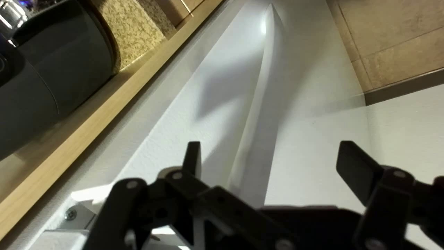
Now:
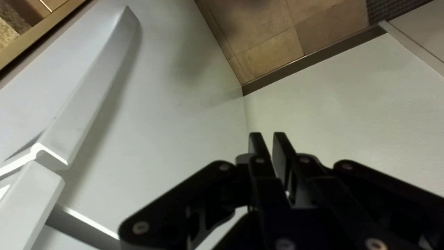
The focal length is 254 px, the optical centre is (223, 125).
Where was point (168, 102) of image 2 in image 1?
[307, 120]
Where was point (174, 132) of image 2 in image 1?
[313, 159]
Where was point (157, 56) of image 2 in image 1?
[296, 61]
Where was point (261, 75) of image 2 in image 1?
[391, 83]
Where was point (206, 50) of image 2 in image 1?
[333, 52]
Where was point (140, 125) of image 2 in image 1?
[285, 152]
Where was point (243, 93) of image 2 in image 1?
[366, 103]
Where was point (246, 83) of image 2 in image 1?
[369, 91]
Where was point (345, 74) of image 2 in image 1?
out of view
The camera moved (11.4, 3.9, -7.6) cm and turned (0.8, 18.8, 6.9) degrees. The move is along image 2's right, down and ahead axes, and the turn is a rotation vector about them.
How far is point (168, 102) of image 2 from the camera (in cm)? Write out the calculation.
Match in image 1: (307, 120)
Lens distortion: small
Without the rotation = (307, 120) rotated by (-0.8, -18.8, -6.9) degrees = (220, 119)
Disparity in x = 220 − 168 = 52 px
Pixels from centre = 220 − 223 = -3 px
Depth = (focal length × move right − pixels from centre × move ahead) ÷ disparity = (254 × 11.4 − (-3) × (-7.6)) ÷ 52 = (2895.6 − 22.8) ÷ 52 = 2872.8 ÷ 52 = 55.2 cm
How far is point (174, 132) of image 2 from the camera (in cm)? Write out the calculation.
Match in image 1: (313, 159)
Lens distortion: small
Without the rotation = (313, 159) rotated by (-0.8, -18.8, -6.9) degrees = (230, 155)
Disparity in x = 230 − 174 = 56 px
Pixels from centre = 230 − 223 = 7 px
Depth = (focal length × move right − pixels from centre × move ahead) ÷ disparity = (254 × 11.4 − 7 × (-7.6)) ÷ 56 = (2895.6 − (-53.2)) ÷ 56 = 2948.8 ÷ 56 = 52.7 cm
